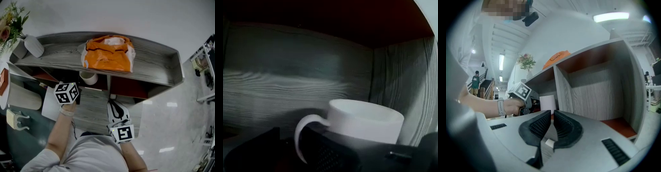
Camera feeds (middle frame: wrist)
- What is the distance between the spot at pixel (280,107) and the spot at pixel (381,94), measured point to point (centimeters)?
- ~20.0 cm
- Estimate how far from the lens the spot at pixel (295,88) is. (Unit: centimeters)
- ~15.2 cm
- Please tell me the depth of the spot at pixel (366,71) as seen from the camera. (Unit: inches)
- ~8.8 in
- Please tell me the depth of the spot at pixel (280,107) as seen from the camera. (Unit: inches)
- ~5.7 in
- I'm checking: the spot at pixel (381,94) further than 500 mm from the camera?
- no
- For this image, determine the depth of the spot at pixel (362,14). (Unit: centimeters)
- ~10.9 cm
